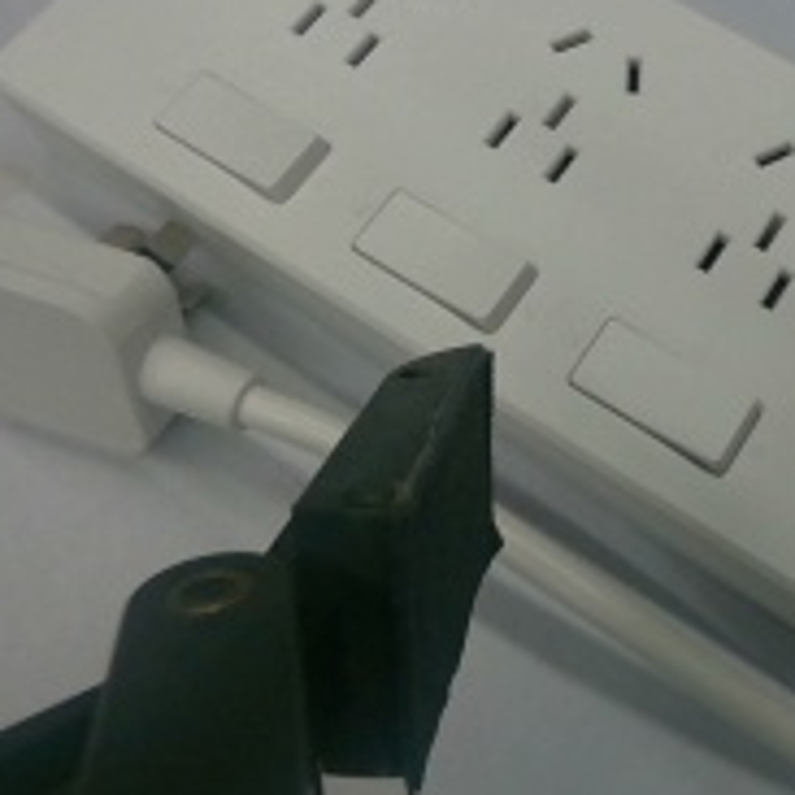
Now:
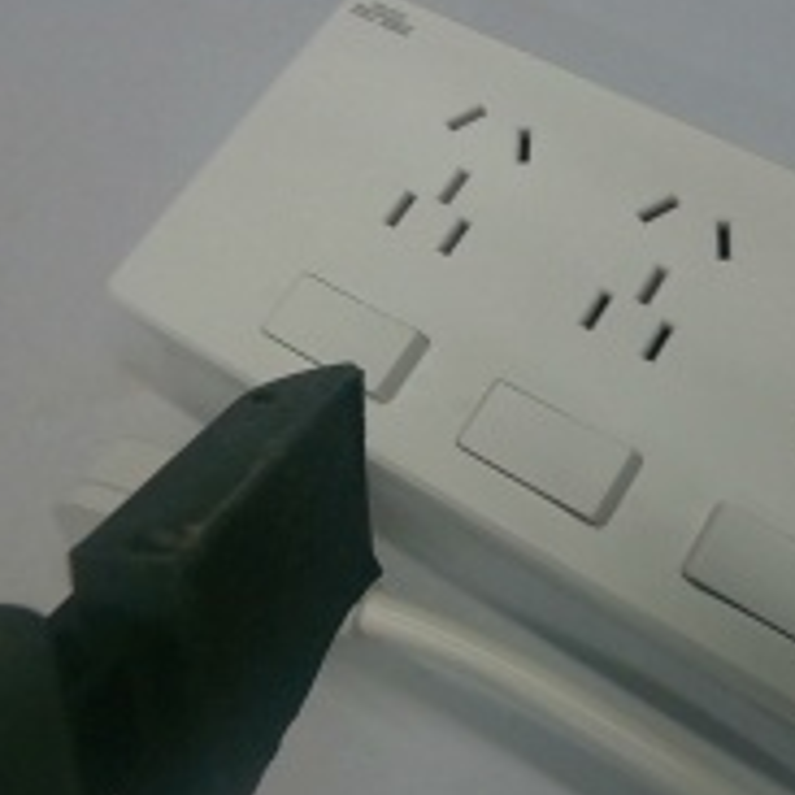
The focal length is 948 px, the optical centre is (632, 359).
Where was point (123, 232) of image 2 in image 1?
[9, 33]
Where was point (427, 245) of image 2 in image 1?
[335, 56]
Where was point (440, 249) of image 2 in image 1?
[348, 61]
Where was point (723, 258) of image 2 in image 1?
[632, 92]
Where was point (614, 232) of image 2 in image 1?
[526, 59]
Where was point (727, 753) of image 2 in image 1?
[601, 572]
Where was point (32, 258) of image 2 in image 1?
out of view
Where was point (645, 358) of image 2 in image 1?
[547, 179]
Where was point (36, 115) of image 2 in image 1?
out of view
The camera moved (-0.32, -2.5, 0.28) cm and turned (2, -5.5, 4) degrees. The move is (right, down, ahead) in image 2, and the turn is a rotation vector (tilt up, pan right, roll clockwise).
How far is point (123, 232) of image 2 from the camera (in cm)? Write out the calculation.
Match in image 1: (9, 33)
Lens distortion: small
Without the rotation = (9, 33) rotated by (-2, 5.5, -4) degrees = (119, 125)
Shift in y = 125 - 232 = -107 px
Pixels from centre = 125 - 359 = -234 px
Depth = (focal length · move down - pixels from centre · move ahead) / shift = (948 · (-2.5) - (-234) · 0.28) / (-107) = (-2370 - (-65.52)) / (-107) = -2304.48 / (-107) = 21.5 cm
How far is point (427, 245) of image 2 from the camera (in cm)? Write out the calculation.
Match in image 1: (335, 56)
Lens distortion: small
Without the rotation = (335, 56) rotated by (-2, 5.5, -4) degrees = (416, 117)
Shift in y = 117 - 245 = -128 px
Pixels from centre = 117 - 359 = -242 px
Depth = (focal length · move down - pixels from centre · move ahead) / shift = (948 · (-2.5) - (-242) · 0.28) / (-128) = (-2370 - (-67.76)) / (-128) = -2302.24 / (-128) = 18.0 cm
